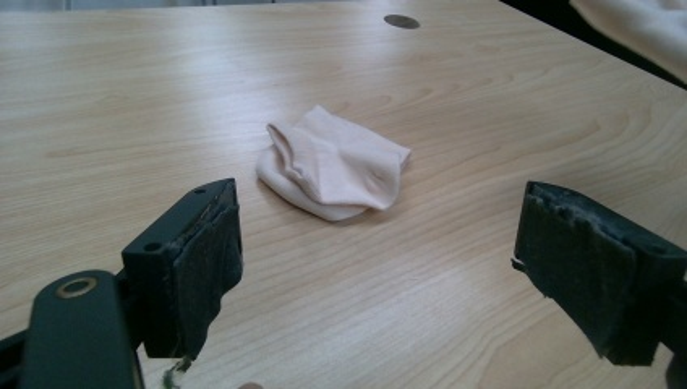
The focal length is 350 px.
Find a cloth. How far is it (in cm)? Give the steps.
Location: (329, 166)
Edges: (272, 139), (395, 197)
Apparent size = sqrt((395 - 272)^2 + (197 - 139)^2) = 136 px
Real size ≈ 8.8 cm
Depth = focal length * real size / apparent size = 350 * 8.8 / 136 = 22.6 cm
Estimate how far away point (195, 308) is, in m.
0.073
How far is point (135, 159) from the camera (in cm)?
22.2
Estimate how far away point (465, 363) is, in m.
0.159
